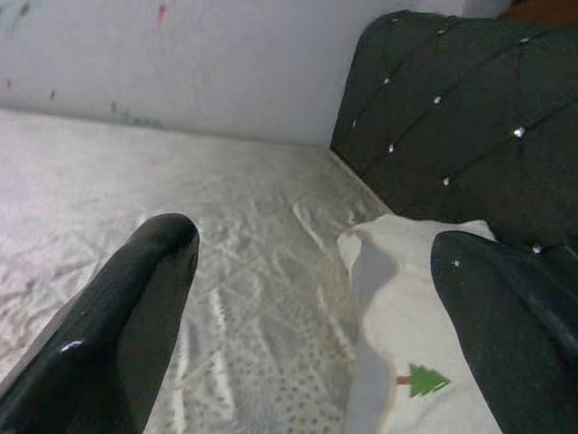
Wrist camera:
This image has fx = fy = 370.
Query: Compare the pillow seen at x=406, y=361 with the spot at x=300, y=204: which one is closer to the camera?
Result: pillow seen at x=406, y=361
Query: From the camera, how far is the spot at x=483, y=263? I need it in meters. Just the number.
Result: 0.081
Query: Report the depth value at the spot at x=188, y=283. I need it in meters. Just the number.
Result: 0.096
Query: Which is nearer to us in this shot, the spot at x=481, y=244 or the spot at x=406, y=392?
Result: spot at x=481, y=244
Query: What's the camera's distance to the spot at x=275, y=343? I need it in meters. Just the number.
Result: 0.573
